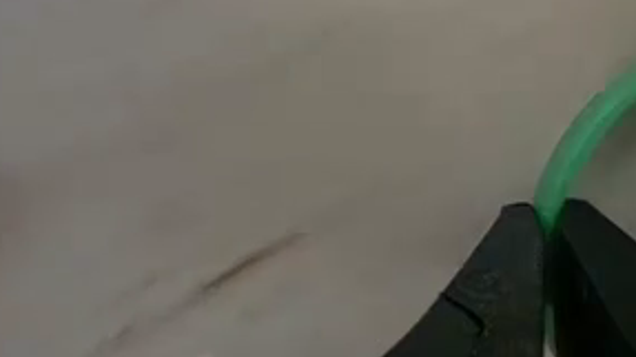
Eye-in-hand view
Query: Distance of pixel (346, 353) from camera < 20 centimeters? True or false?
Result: true
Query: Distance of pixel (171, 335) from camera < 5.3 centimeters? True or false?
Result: false
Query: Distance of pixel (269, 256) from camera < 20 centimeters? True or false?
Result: true
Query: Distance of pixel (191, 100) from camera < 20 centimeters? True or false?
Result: true
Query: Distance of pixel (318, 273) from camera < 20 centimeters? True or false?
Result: true
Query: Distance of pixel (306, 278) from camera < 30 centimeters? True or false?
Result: true
